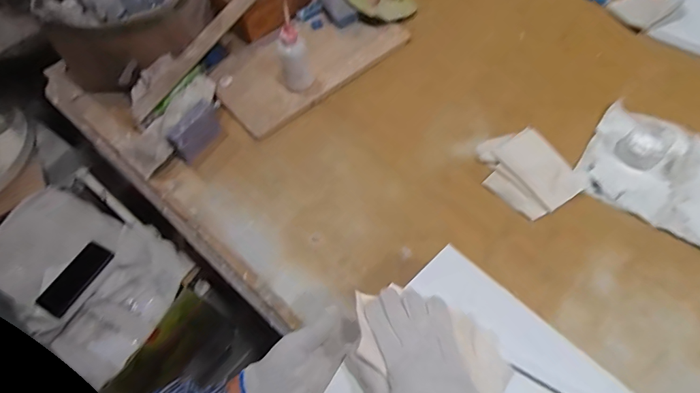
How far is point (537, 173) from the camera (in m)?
0.69
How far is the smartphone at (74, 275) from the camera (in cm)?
91.1
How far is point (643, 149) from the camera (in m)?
0.67
